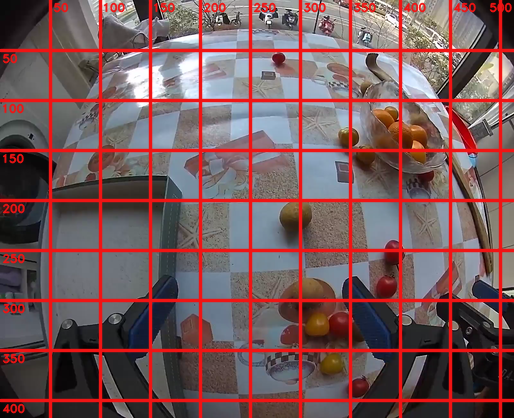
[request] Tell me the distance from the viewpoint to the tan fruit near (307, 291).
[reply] Approximately 14.6 centimetres
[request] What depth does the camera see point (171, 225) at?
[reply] Approximately 15.9 centimetres
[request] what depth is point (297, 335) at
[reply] Approximately 15.5 centimetres
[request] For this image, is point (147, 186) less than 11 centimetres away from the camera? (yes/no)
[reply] No
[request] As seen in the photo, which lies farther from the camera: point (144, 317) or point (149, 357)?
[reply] Point (149, 357)
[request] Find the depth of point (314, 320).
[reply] Approximately 14.6 centimetres
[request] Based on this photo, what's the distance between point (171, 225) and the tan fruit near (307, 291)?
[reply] Approximately 12.5 centimetres
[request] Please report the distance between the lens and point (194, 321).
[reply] Approximately 15.7 centimetres
